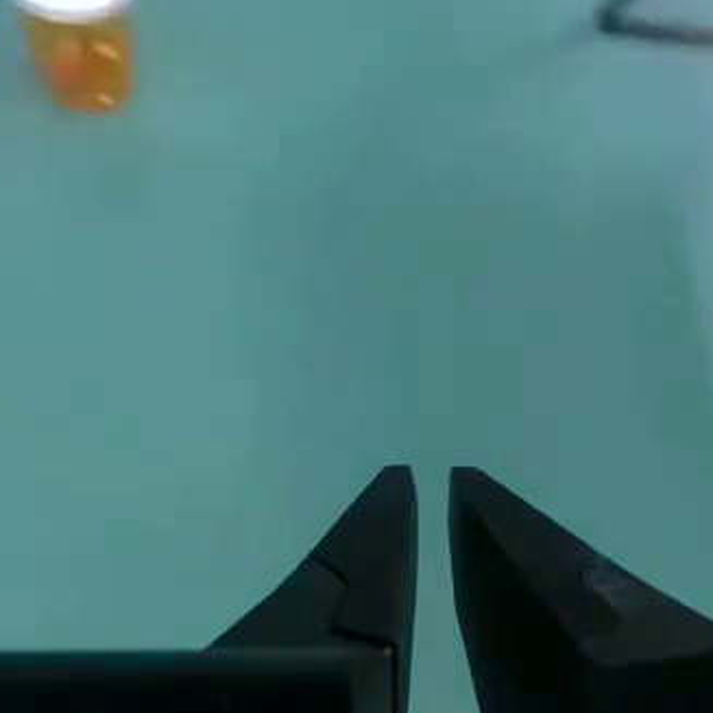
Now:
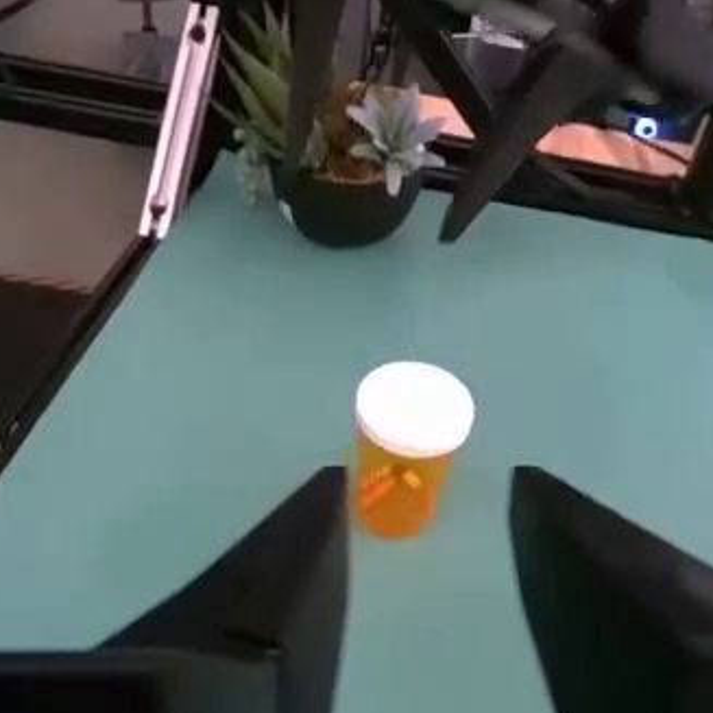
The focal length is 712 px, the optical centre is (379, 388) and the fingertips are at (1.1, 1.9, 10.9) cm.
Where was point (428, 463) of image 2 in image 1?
[112, 27]
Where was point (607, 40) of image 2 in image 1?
out of view
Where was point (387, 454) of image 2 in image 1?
[66, 27]
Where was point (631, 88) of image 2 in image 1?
out of view
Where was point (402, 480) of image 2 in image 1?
[93, 53]
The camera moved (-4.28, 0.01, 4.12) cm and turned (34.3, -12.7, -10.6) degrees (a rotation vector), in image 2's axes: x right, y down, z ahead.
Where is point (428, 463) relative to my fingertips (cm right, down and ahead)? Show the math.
Match in image 1: (112, 27)
Lens distortion: small
Corrected for the turn = (112, 27) rotated by (-34.3, 12.7, 10.6) degrees = (325, 463)
Disparity in x = 325 - 428 = -103 px
Pixels from centre = 325 - 379 = -54 px
Depth = (focal length · move right - pixels from centre · move ahead) / disparity = (712 · (-4.28) - (-54) · 4.12) / (-103) = (-3047.36 - (-222.48)) / (-103) = -2824.88 / (-103) = 27.4 cm
Right of the camera = (x - centre x) · depth / focal length = (428 - 379) · 27.4 / 712 = 1.9 cm
Down from the camera = (y - centre y) · depth / focal length = (463 - 388) · 27.4 / 712 = 2.9 cm
Offset = (right, down, depth) - fingertips = (1.9, 2.9, 27.4) - (1.1, 1.9, 10.9) = (0.8, 1.0, 16.5) cm
If I closed now, would that point be between the fingertips? no
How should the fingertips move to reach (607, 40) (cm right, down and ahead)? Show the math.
Match in image 1: out of view, so can't triangulate
Depth by eye ≈ 22.2 cm
Right of the camera ≈ 7.2 cm
Down from the camera ≈ -11.0 cm
Offset = (right, down, depth) - fingertips = (7.2, -11.0, 22.2) - (1.1, 1.9, 10.9) = (6.1, -12.9, 11.3) cm
If I closed now, would that point be between the fingertips? no
